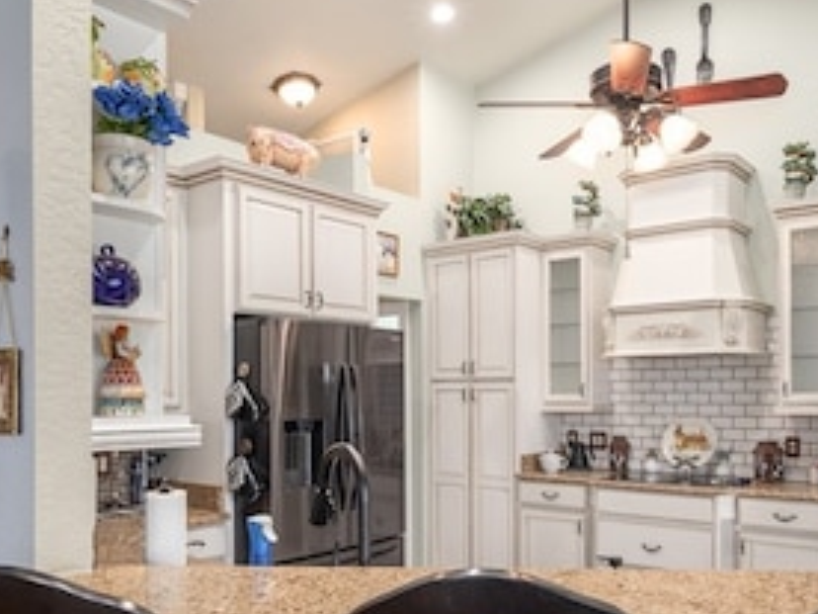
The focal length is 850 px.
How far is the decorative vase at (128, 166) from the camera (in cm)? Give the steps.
Endpoints: (124, 133), (124, 199)
Physical span ~ 16.2 cm
Apparent span = 199 - 133 = 66 px
Depth = focal length * physical span / apparent span = 850 * 16.2 / 66 = 208.6 cm
